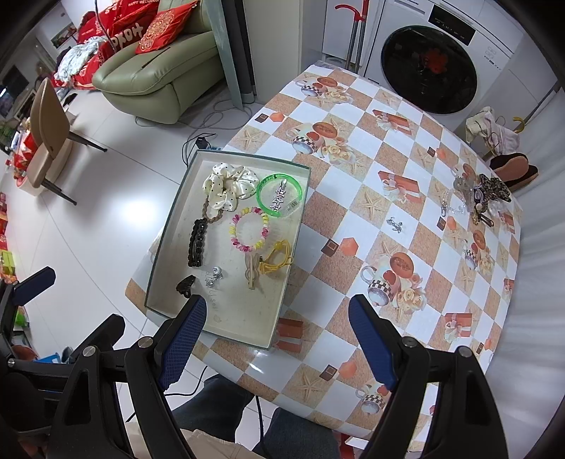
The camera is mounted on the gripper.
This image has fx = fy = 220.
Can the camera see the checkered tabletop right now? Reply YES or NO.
YES.

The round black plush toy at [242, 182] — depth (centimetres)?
Can't see any round black plush toy.

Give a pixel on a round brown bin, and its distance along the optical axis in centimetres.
Not in view.

